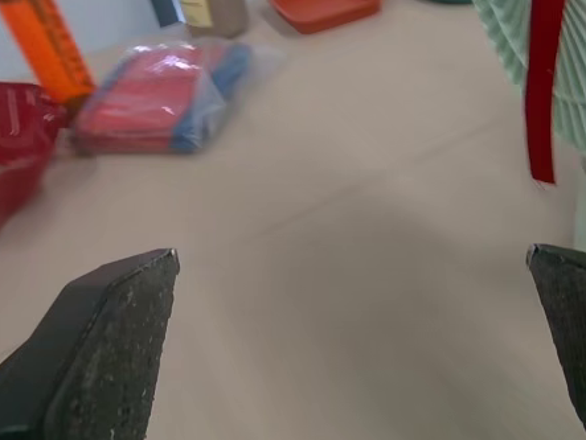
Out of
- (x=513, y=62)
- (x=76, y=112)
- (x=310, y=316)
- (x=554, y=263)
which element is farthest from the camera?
(x=76, y=112)

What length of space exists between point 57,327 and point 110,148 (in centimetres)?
38.5

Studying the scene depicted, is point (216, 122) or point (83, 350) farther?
point (216, 122)

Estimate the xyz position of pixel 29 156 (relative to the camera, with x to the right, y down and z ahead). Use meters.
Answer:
(-0.185, -0.045, 0.380)

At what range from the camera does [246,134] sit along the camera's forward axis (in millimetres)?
421

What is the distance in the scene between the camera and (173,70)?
0.448m

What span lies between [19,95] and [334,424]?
392 millimetres

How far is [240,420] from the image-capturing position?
0.228m

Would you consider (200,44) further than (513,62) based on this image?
Yes

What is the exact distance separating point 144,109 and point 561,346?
38.3cm

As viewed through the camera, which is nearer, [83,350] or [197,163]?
[83,350]

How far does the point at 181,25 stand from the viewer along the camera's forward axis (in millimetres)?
588

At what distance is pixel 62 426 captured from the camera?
0.059 meters

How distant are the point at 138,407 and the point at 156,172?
339mm

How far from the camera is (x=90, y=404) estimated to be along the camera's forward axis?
64 mm

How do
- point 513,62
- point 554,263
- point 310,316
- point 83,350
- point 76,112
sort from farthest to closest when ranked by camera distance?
point 76,112, point 310,316, point 513,62, point 554,263, point 83,350

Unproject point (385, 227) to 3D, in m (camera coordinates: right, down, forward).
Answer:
(0.056, 0.005, 0.312)

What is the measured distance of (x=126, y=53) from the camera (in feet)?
1.874

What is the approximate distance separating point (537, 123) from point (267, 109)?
28.4cm

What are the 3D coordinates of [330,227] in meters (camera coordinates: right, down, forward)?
(0.023, 0.005, 0.321)

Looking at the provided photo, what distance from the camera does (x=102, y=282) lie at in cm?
7.7

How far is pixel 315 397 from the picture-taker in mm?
233

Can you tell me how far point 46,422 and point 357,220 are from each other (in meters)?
0.274
